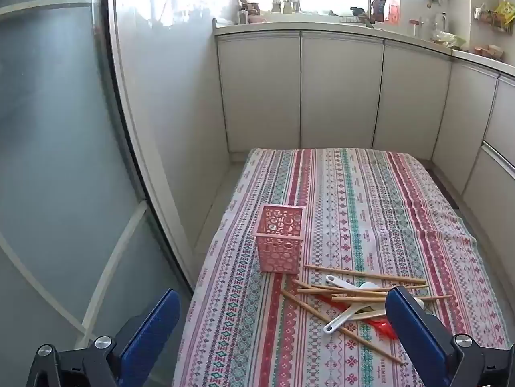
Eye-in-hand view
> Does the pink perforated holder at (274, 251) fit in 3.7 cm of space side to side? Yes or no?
no
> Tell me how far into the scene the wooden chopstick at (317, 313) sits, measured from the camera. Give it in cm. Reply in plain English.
The wooden chopstick at (317, 313) appears at a camera distance of 38.1 cm.
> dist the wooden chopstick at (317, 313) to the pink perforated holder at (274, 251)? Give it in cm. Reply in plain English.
Measured point to point, the wooden chopstick at (317, 313) and the pink perforated holder at (274, 251) are 12.5 cm apart.
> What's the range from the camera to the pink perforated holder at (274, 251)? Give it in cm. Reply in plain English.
The distance between the lens and the pink perforated holder at (274, 251) is 40.6 cm.
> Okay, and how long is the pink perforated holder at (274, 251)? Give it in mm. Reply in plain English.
Lengthwise, the pink perforated holder at (274, 251) comes in at around 121 mm.
